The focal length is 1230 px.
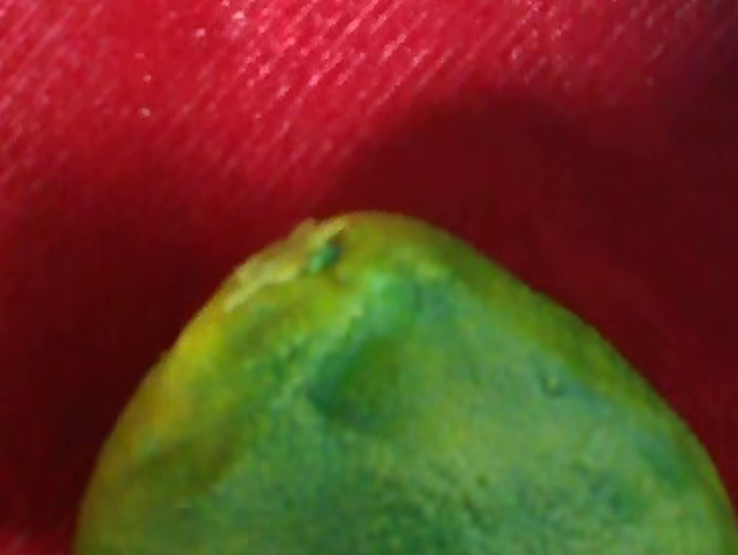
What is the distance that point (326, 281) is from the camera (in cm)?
9.4

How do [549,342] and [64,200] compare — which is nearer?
[549,342]

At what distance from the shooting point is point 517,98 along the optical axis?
0.425 feet

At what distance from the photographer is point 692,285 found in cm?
13.9

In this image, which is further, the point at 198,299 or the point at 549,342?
the point at 198,299

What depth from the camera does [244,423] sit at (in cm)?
9.0

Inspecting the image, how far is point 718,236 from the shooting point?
0.451 feet

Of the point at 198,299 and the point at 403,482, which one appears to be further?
the point at 198,299

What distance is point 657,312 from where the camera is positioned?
14.0 cm

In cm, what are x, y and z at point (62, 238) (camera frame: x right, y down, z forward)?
(-3.2, -0.4, 13.0)

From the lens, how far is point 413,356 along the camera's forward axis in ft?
0.295

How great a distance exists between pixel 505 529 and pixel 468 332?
0.015 metres

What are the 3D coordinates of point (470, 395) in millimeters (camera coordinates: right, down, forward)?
(7, 9, 89)

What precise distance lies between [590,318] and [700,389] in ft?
0.054

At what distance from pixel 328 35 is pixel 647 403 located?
51mm

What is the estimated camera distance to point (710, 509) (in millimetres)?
97

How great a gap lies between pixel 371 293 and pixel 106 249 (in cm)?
4.8

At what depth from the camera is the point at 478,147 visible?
0.131 metres

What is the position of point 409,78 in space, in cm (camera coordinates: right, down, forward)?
(0.4, -2.1, 12.8)

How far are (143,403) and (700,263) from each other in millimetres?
67

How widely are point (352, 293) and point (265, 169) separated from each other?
4.0 centimetres
